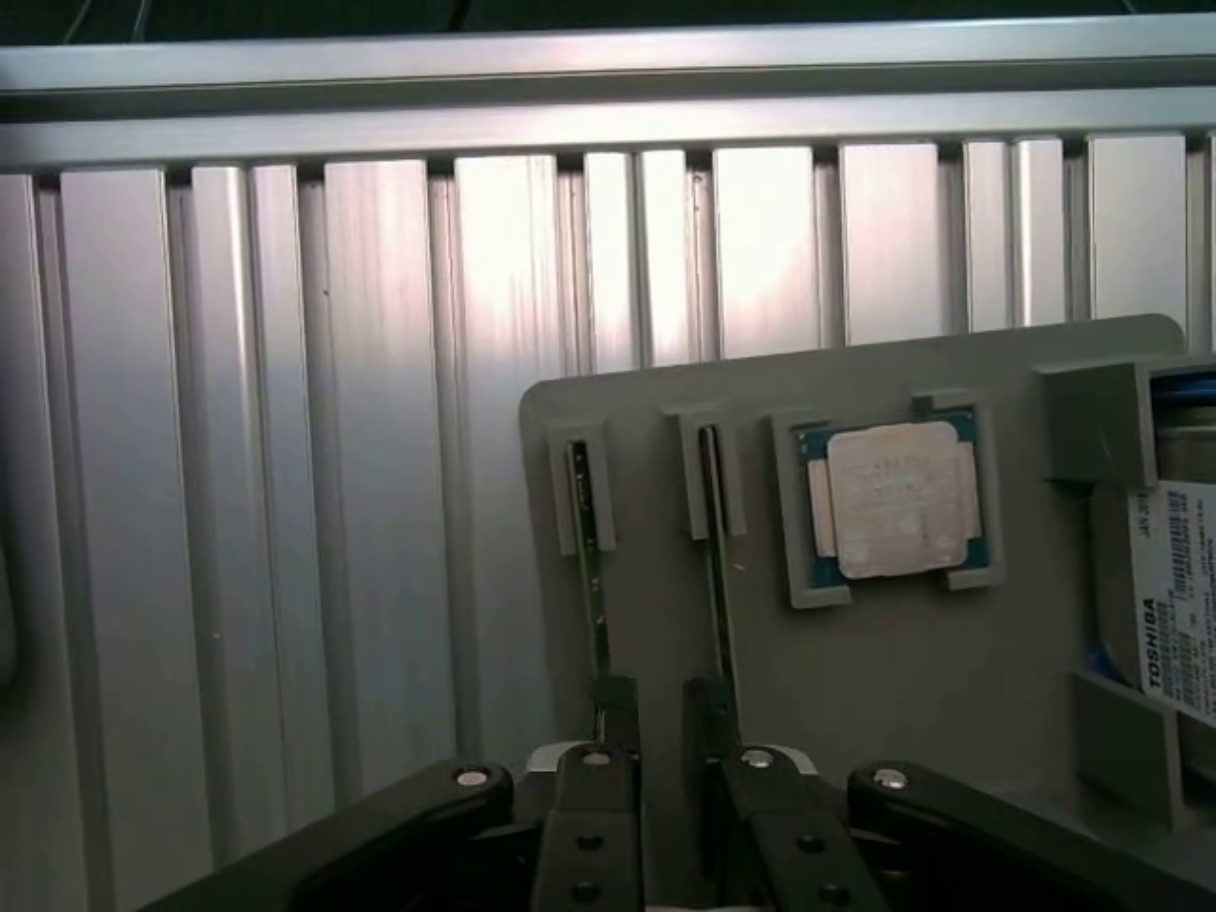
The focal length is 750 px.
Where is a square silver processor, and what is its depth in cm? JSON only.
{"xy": [893, 489], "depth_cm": 21.4}
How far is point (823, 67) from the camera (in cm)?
23.2
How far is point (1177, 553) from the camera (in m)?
0.19
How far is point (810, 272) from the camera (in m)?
0.23
